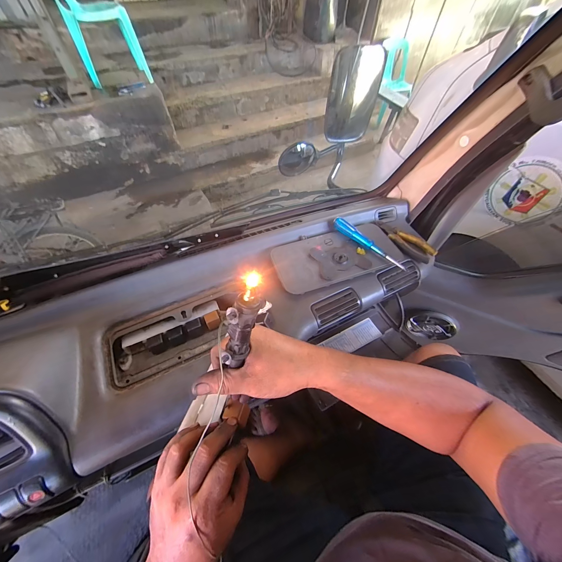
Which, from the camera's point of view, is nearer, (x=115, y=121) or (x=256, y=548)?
(x=256, y=548)

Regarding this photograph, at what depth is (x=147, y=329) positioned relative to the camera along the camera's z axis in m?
0.503

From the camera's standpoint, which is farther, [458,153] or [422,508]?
[458,153]

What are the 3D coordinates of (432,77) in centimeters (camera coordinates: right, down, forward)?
(81.8, -110.0, 134.0)

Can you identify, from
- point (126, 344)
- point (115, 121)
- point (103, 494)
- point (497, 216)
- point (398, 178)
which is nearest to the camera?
point (126, 344)

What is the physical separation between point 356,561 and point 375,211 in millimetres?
636

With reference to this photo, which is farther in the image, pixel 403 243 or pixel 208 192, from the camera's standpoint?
pixel 208 192

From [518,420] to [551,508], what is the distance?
0.109m

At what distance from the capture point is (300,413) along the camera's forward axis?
2.949 ft

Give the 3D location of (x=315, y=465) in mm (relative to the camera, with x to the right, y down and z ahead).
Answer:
(90, 479, 641)

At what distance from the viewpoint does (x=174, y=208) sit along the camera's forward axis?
89.79 inches

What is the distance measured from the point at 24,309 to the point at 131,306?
0.615ft

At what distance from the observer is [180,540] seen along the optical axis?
0.237 m

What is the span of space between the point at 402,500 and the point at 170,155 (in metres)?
2.913

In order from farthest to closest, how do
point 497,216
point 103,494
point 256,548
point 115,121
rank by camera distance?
point 115,121 > point 497,216 > point 103,494 > point 256,548

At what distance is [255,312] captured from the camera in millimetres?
239

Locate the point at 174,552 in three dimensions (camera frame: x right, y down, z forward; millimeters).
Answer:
(-103, 263, 240)

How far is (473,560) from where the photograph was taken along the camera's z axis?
28.0 cm

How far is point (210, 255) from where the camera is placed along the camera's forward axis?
573 millimetres

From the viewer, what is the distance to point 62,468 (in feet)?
1.140

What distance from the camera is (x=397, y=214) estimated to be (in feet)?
2.156

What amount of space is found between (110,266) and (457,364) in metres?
0.779

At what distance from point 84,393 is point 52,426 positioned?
0.053 metres
